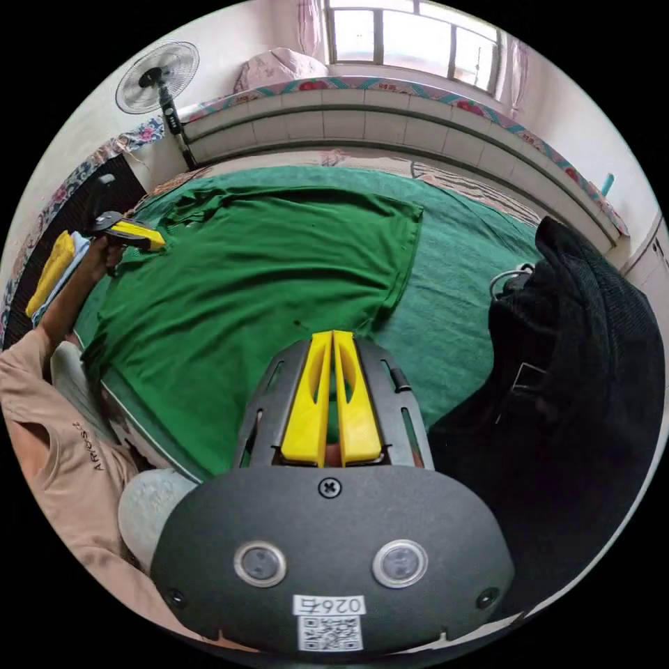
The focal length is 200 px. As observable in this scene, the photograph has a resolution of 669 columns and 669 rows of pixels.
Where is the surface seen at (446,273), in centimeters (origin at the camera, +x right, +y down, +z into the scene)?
(22.6, -13.6, 35.9)

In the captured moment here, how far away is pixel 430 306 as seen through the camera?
0.329 meters

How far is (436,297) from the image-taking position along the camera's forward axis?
13.22 inches

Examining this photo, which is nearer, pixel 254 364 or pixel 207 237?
pixel 254 364

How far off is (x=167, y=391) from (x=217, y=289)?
0.228m

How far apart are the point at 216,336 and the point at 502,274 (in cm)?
62.7

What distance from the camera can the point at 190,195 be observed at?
498mm

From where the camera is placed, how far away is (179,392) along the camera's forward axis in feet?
0.919

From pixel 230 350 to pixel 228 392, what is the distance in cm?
7.2

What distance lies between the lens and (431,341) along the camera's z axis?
304 mm

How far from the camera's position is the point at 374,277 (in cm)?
34.3

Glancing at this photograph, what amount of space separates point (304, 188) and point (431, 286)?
44.7cm

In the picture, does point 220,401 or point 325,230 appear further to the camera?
point 325,230

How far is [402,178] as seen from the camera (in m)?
0.511

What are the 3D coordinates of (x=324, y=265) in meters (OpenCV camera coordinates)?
(-0.025, -0.138, 0.356)

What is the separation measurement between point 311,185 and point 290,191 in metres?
0.098

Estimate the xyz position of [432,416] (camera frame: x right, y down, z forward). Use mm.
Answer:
(141, 115, 259)

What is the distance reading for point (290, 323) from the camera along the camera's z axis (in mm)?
314

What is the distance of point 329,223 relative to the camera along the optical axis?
1.339 ft

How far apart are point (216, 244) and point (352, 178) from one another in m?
0.460
